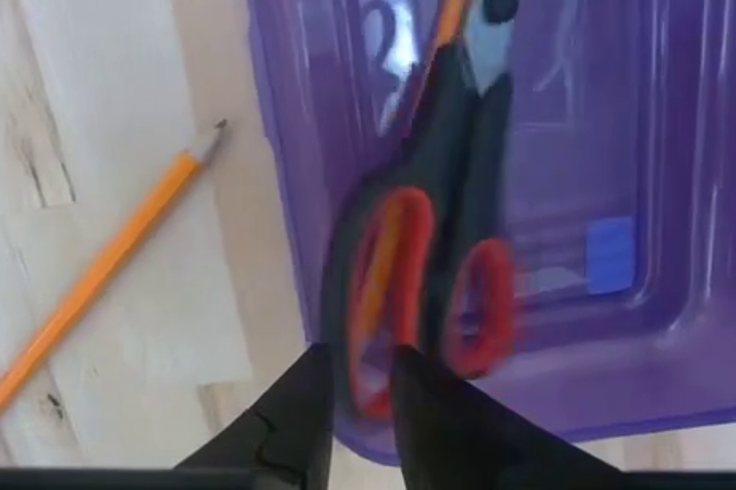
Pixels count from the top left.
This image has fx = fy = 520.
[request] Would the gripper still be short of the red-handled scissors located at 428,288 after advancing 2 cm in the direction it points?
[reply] yes
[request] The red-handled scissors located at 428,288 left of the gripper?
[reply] no
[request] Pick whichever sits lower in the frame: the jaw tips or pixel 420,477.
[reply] pixel 420,477
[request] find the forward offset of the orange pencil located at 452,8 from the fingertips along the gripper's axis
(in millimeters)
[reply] 66 mm
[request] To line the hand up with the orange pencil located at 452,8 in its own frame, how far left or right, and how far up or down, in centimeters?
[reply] 2.9 cm right, then 7.5 cm up
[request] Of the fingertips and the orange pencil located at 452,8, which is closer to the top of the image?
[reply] the orange pencil located at 452,8
